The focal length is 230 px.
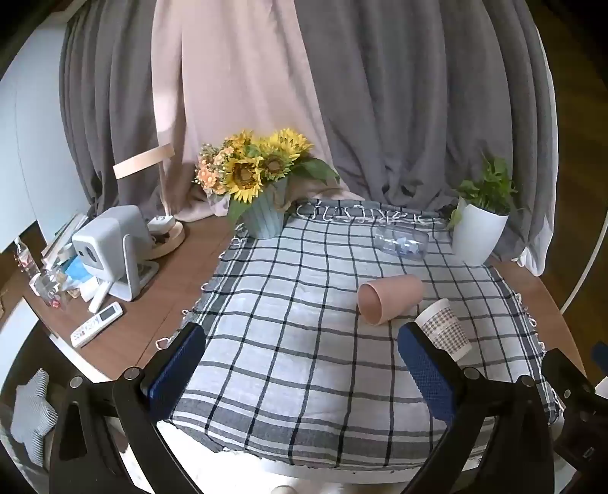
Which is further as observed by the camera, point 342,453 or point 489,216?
point 489,216

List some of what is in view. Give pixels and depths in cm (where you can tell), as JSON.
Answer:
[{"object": "houndstooth band", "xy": [445, 333]}, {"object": "clear plastic cup", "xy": [401, 239]}, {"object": "sunflower pot", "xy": [262, 219], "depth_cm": 56.4}, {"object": "pink cup", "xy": [390, 298], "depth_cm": 33.8}, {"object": "projector", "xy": [114, 247], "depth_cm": 36.3}, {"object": "remote", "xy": [97, 329]}]

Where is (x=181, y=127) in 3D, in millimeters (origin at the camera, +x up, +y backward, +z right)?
(415, -583, -379)

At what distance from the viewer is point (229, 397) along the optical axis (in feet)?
0.900

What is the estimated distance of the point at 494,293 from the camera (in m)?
0.389

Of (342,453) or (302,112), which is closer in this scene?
(342,453)

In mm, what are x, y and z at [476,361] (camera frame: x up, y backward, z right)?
(-172, -278, 291)

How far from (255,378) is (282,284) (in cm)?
20.2

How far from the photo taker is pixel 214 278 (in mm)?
482

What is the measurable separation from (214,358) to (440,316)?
0.355 m

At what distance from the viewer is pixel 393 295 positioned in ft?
1.126

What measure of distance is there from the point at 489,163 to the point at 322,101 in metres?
0.465

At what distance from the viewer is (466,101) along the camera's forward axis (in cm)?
38.1

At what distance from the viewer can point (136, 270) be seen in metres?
0.420

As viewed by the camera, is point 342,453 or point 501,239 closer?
point 342,453

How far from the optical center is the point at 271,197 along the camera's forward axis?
0.524 metres

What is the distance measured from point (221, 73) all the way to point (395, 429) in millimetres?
812

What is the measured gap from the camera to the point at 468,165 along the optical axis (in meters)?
0.490
